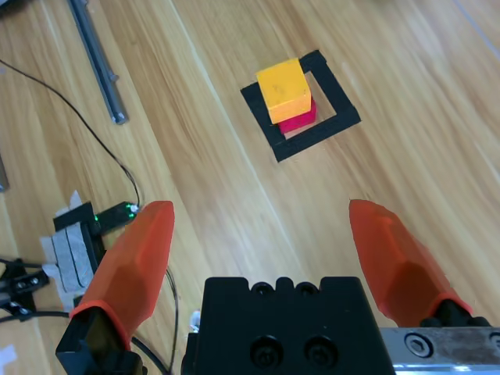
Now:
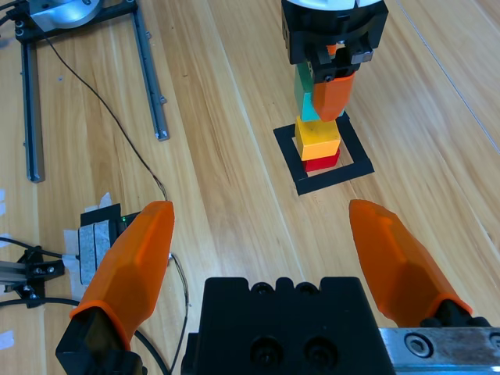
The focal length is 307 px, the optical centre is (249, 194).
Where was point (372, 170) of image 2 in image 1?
[358, 120]
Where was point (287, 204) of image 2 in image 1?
[266, 174]
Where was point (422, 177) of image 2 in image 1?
[417, 119]
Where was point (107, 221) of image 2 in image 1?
[78, 223]
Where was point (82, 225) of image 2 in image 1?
[56, 230]
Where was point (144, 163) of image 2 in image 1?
[108, 152]
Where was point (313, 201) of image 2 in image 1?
[295, 166]
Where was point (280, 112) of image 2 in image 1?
[245, 67]
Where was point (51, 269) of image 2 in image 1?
[36, 281]
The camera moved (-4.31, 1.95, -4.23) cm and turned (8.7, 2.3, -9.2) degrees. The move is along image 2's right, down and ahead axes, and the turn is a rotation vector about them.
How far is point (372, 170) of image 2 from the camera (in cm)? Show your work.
Same point in image 1: (358, 120)
Lens distortion: small
Corrected for the turn = (358, 120) rotated by (-8.7, -2.3, 9.2) degrees = (349, 185)
Disparity in x = 349 - 372 = -23 px
Pixels from centre = 349 - 249 = 100 px
Depth = (focal length * move right - pixels from centre * move ahead) / disparity = (307 * (-4.31) - 100 * (-4.23)) / (-23) = (-1323.17 - (-423)) / (-23) = -900.17 / (-23) = 39.1 cm
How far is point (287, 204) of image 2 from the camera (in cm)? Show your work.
Same point in image 1: (266, 174)
Lens distortion: small
Corrected for the turn = (266, 174) rotated by (-8.7, -2.3, 9.2) degrees = (253, 223)
Disparity in x = 253 - 287 = -34 px
Pixels from centre = 253 - 249 = 4 px
Depth = (focal length * move right - pixels from centre * move ahead) / disparity = (307 * (-4.31) - 4 * (-4.23)) / (-34) = (-1323.17 - (-16.92)) / (-34) = -1306.25 / (-34) = 38.4 cm
